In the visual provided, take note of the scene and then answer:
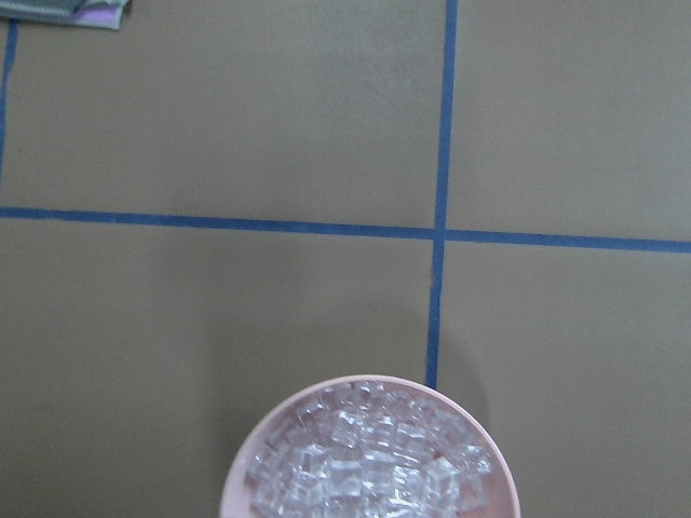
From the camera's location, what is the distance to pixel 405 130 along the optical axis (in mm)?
447

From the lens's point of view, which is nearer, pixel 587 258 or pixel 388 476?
pixel 388 476

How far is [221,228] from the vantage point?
17.57 inches

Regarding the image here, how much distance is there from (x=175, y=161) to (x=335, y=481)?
30.4 cm

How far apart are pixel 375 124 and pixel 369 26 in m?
0.091

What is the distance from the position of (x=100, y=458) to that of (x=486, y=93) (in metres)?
0.472

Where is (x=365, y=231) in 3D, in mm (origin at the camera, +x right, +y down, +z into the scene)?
(18, -23, 444)

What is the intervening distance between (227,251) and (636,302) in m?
0.363

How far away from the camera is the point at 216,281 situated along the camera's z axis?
0.444 metres

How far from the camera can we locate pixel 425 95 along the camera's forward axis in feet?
1.472

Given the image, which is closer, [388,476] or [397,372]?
[388,476]

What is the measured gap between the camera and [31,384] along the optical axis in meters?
0.442

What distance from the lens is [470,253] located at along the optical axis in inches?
17.34

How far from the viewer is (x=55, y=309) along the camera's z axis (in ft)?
1.461

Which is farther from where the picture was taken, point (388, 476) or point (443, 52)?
point (443, 52)

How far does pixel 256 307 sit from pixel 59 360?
7.17 inches

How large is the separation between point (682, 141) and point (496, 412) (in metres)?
0.293

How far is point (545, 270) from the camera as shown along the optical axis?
17.27 inches

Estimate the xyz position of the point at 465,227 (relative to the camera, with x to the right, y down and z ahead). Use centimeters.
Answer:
(10.6, -2.7, 44.2)

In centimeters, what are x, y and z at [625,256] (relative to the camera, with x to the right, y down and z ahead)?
(24.6, -0.1, 43.8)

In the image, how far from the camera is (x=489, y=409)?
43.4cm
